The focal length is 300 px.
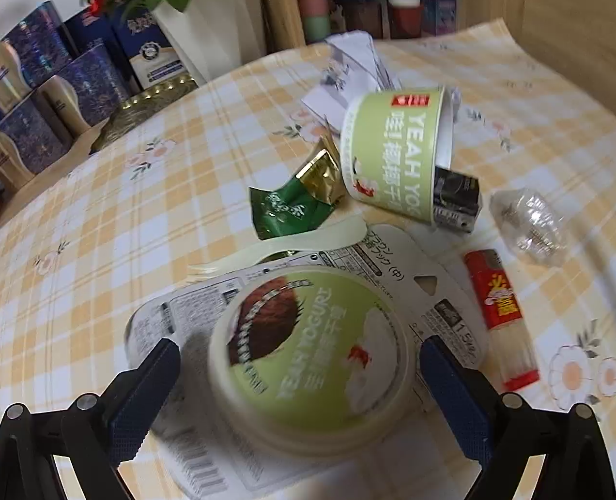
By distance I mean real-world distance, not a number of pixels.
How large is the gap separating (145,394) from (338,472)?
0.311 ft

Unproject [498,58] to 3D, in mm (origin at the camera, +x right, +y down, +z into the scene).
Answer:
(332, -330, 356)

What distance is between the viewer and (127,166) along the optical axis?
0.29 m

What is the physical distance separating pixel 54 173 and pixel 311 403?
623mm

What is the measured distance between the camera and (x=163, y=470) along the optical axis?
4.52 inches

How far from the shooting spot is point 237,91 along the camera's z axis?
1.105 ft

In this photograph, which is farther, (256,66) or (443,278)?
(256,66)

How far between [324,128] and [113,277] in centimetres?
22.2

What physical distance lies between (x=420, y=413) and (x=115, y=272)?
0.746 ft

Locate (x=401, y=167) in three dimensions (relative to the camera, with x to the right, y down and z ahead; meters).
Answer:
(0.046, -0.040, 0.137)

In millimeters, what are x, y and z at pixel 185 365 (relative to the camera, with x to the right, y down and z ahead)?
(-51, 48, 110)

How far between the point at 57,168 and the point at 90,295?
448 millimetres

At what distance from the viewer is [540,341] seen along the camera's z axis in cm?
12.6

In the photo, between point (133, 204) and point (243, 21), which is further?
point (243, 21)

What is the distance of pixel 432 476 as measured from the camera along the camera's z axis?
10.1 cm

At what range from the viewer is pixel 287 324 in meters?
0.11

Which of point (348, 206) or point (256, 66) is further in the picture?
point (256, 66)

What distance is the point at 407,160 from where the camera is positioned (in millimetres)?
133

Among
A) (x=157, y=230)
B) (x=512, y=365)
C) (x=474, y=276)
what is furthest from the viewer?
(x=157, y=230)

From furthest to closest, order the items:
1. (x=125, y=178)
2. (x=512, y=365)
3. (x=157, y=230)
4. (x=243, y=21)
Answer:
1. (x=243, y=21)
2. (x=125, y=178)
3. (x=157, y=230)
4. (x=512, y=365)

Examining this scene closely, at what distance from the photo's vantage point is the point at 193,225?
21.2 centimetres

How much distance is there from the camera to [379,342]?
0.11 m

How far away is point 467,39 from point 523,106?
0.894 ft
